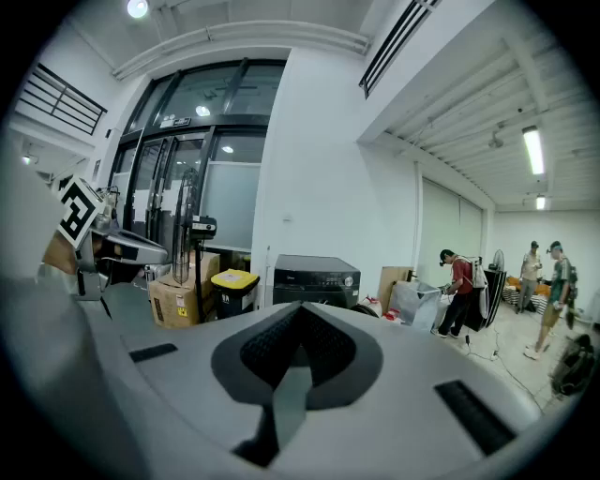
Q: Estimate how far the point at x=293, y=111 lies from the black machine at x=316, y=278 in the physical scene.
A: 2.07 m.
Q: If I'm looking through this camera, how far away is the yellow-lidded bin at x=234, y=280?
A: 1.25 m.
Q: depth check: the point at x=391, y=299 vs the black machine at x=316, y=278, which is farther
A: The point at x=391, y=299.
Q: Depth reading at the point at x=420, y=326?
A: 1.30 m.
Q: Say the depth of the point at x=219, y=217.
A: 1.85 m.
